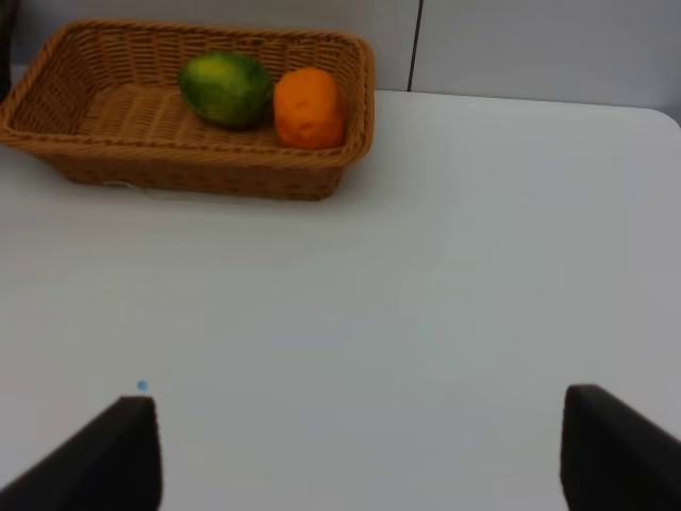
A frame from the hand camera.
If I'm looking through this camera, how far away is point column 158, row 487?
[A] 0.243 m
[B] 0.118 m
B
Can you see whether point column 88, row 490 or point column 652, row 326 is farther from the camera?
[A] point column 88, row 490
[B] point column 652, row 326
B
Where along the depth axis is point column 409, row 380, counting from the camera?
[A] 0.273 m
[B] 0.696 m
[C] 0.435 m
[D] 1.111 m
C
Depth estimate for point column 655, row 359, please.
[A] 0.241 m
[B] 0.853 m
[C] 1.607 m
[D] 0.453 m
D
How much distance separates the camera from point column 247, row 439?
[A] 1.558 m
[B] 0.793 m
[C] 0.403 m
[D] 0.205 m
C
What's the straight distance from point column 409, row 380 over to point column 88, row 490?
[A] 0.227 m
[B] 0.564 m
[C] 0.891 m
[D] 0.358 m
D
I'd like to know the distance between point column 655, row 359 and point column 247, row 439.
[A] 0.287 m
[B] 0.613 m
A
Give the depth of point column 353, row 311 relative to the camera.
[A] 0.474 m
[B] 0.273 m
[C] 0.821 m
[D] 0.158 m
A
